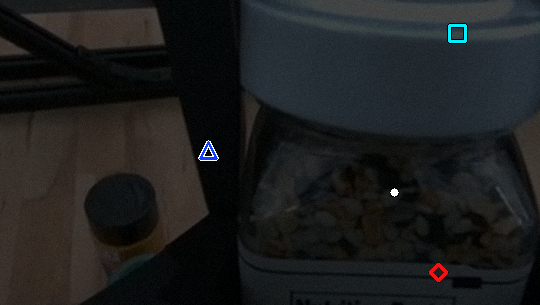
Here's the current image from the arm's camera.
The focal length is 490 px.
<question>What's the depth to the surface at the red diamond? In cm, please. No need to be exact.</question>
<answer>about 6 centimeters</answer>
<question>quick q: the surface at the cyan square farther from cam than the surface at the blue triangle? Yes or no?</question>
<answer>no</answer>
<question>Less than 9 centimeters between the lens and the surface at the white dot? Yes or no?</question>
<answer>yes</answer>
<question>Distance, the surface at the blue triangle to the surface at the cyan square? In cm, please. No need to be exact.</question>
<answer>about 4 centimeters</answer>
